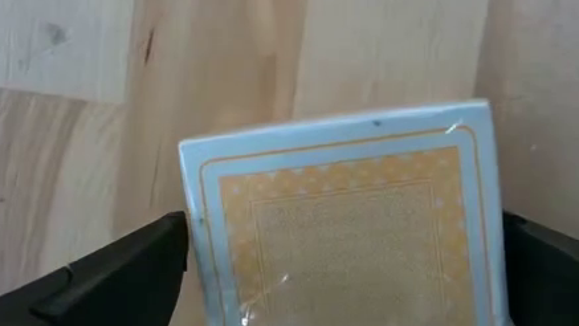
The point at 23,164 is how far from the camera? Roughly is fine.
4 in.
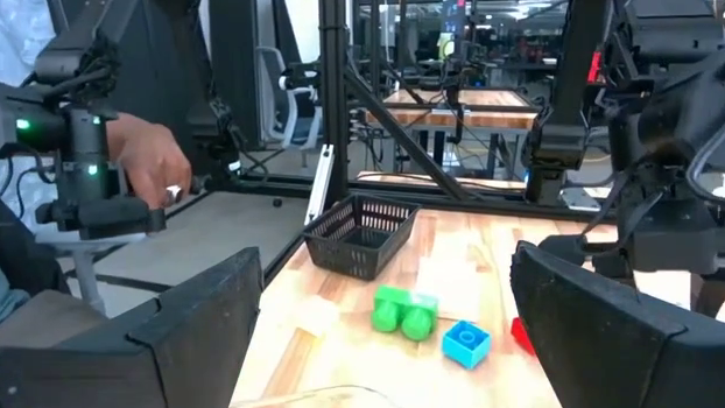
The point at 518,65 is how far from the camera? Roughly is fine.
155 in.
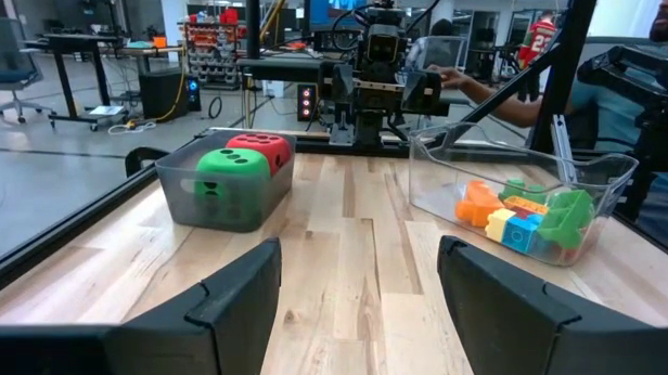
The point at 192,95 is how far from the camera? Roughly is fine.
168 in.
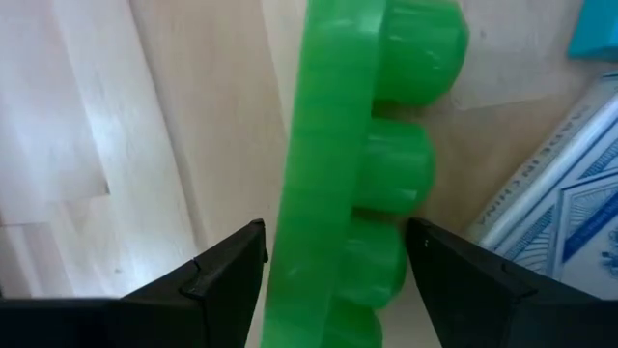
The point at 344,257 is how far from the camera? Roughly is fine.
3 in.
